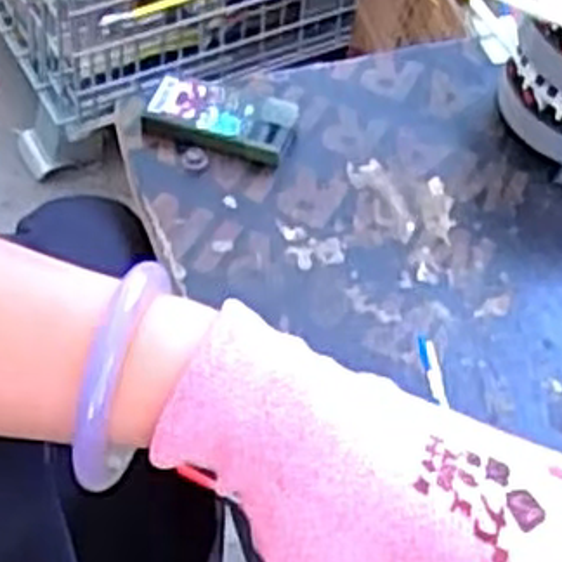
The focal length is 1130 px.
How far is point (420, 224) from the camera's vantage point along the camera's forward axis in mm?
490

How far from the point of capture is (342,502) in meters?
0.319

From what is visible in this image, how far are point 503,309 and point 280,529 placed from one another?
177mm

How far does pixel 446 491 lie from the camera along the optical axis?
325 millimetres

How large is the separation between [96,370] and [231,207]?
168 millimetres

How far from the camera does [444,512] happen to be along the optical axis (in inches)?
12.68

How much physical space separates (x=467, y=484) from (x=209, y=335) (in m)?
0.083

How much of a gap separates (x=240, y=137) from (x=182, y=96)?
1.37 inches

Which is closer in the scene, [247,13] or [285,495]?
[285,495]

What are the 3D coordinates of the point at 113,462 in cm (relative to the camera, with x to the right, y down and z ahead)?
(-5.2, 5.5, 35.6)

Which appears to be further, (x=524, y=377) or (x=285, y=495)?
(x=524, y=377)

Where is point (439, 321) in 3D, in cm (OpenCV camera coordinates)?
(6.3, 1.5, 46.2)

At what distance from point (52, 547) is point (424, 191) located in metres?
0.221

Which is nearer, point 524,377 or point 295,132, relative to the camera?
point 524,377

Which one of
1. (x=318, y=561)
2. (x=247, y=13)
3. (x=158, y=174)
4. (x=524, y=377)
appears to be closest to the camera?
(x=318, y=561)

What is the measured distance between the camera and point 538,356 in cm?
45.3

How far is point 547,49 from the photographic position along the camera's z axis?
0.484 meters

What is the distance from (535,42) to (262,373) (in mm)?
241

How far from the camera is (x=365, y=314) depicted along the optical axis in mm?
462

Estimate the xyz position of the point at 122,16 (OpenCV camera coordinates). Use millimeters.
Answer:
(-161, -267, 1114)

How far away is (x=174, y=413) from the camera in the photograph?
1.063 feet

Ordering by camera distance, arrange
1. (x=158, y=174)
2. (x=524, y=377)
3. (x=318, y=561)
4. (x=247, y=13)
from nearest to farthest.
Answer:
(x=318, y=561)
(x=524, y=377)
(x=158, y=174)
(x=247, y=13)

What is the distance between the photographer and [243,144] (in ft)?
1.654
